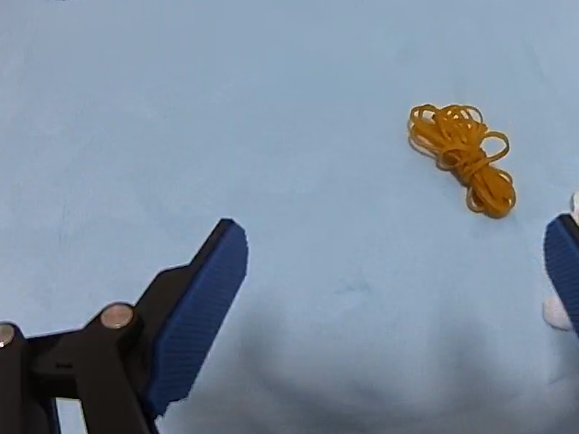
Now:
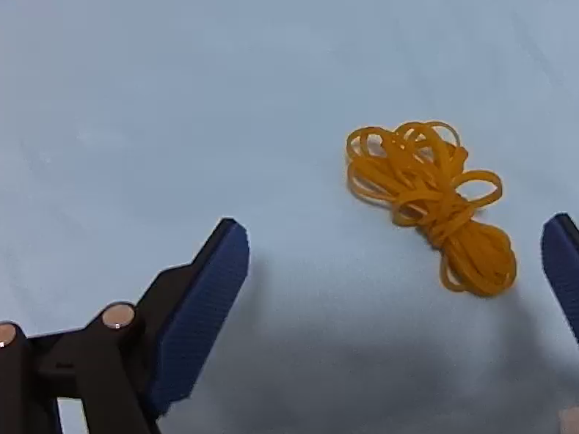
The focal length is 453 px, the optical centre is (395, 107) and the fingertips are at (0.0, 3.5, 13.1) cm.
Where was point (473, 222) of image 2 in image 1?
[490, 166]
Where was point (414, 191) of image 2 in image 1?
[453, 144]
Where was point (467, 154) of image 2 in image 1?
[486, 127]
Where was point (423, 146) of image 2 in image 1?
[458, 121]
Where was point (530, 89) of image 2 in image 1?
[530, 92]
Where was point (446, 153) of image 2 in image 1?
[474, 125]
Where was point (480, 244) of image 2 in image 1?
[494, 178]
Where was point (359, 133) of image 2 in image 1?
[417, 109]
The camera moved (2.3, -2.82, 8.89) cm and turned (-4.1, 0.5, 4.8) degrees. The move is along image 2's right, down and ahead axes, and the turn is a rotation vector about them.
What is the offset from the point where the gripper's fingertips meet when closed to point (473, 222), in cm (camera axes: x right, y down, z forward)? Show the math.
Match in image 1: (490, 166)
Lens distortion: small
Without the rotation = (490, 166) rotated by (4.1, -0.5, -4.8) degrees = (489, 125)
Parallax in y = 125 - 222 = -97 px
Pixels from centre = 125 - 107 = 18 px
Depth = (focal length · move down - pixels from centre · move ahead) / parallax = (453 · (-2.82) - 18 · 8.89) / (-97) = (-1277.46 - 160.02) / (-97) = -1437.48 / (-97) = 14.8 cm
Right of the camera ≈ 2.6 cm
Down from the camera ≈ 3.9 cm
Offset = (right, down, depth) - fingertips = (2.6, 3.9, 14.8) - (0.0, 3.5, 13.1) = (2.6, 0.4, 1.7) cm
Between the fingers? no
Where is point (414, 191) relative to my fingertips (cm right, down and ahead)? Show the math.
Match in image 1: (453, 144)
Lens distortion: small
Without the rotation = (453, 144) rotated by (4.1, -0.5, -4.8) degrees = (450, 107)
Parallax in y = 107 - 191 = -84 px
Pixels from centre = 107 - 107 = 0 px
Depth = (focal length · move down - pixels from centre · move ahead) / parallax = (453 · (-2.82) - 0 · 8.89) / (-84) = (-1277.46 - 0) / (-84) = -1277.46 / (-84) = 15.2 cm
Right of the camera = (x - centre x) · depth / focal length = (414 - 395) · 15.2 / 453 = 0.6 cm
Down from the camera = (y - centre y) · depth / focal length = (191 - 107) · 15.2 / 453 = 2.8 cm
Offset = (right, down, depth) - fingertips = (0.6, 2.8, 15.2) - (0.0, 3.5, 13.1) = (0.6, -0.7, 2.1) cm
Between the fingers? no
